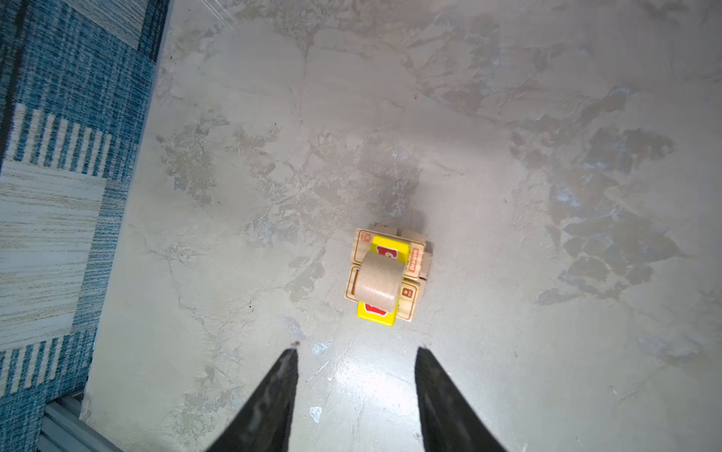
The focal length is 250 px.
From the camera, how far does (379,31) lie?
0.302 meters

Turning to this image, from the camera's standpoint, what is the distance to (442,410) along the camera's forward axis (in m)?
0.068

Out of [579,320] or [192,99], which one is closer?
[579,320]

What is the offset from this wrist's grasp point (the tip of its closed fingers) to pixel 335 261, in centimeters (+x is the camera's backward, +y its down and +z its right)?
(-20.6, -0.7, -2.5)

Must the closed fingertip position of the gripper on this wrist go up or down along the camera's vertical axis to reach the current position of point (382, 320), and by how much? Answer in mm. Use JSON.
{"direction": "down", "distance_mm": 20}

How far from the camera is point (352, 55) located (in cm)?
30.9

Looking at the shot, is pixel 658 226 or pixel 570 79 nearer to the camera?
pixel 658 226

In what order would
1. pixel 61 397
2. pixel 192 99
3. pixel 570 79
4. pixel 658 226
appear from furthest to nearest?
pixel 61 397
pixel 192 99
pixel 570 79
pixel 658 226

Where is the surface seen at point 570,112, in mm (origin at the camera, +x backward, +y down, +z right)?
(-245, -99, 205)

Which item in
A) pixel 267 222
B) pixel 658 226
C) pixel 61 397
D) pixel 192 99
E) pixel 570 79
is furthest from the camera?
pixel 61 397

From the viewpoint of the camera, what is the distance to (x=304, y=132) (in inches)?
12.64

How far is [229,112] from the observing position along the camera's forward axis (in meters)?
0.355

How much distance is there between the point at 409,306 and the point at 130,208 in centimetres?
44.6

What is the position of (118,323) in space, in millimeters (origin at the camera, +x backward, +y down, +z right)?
(-389, 145, -365)

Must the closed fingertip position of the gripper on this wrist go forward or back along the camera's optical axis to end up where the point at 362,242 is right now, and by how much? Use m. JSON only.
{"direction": "forward", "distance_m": 0.124}

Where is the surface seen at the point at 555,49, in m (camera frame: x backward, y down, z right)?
(-0.251, -0.159, 0.196)

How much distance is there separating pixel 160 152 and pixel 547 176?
0.506m

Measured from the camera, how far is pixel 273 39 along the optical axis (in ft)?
1.122

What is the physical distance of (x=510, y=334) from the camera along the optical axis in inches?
9.77

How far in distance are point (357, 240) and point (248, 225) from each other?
0.607 ft

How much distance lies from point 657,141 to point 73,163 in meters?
0.719

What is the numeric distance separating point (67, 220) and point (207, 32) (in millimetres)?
347

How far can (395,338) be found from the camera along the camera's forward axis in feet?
0.910

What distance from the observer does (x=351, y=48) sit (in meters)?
0.310

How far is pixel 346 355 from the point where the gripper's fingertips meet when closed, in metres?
0.218

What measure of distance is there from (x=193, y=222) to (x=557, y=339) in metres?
0.447
